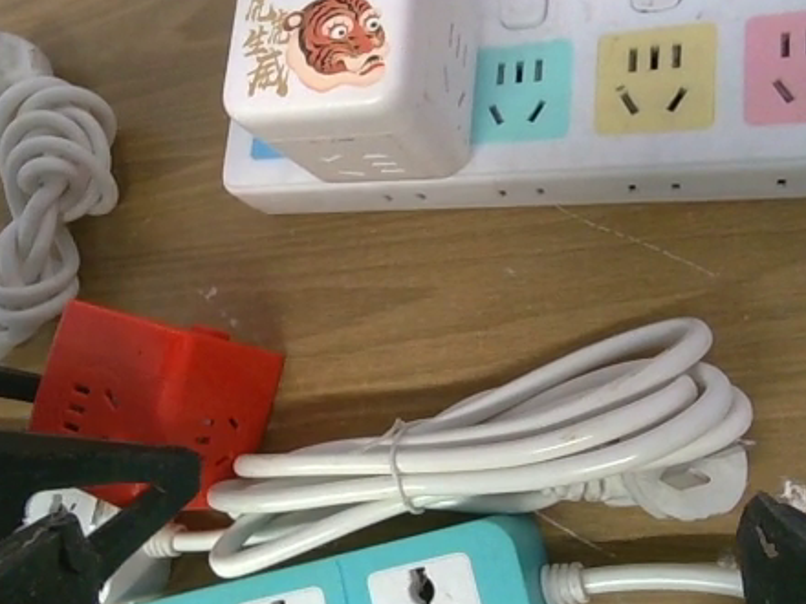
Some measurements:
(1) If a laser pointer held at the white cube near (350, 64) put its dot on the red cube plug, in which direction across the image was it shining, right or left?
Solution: left
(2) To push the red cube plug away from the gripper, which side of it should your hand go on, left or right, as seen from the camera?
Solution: right
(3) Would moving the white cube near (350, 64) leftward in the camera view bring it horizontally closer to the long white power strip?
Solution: no
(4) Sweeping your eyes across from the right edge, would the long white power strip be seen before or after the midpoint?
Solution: before
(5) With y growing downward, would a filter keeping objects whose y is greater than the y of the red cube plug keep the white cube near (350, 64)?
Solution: no
